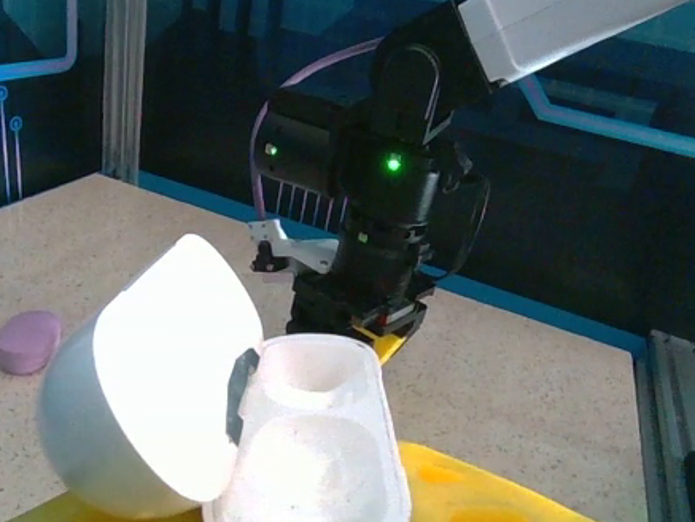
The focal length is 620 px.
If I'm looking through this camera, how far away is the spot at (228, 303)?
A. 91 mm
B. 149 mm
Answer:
A
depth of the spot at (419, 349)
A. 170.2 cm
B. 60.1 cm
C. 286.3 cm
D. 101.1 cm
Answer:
B
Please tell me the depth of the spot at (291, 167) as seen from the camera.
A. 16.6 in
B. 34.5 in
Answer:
A
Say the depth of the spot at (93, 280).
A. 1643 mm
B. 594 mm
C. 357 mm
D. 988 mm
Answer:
B
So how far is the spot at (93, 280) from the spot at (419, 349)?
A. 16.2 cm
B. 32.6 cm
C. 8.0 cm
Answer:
B
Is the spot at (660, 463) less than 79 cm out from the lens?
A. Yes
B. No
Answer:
A
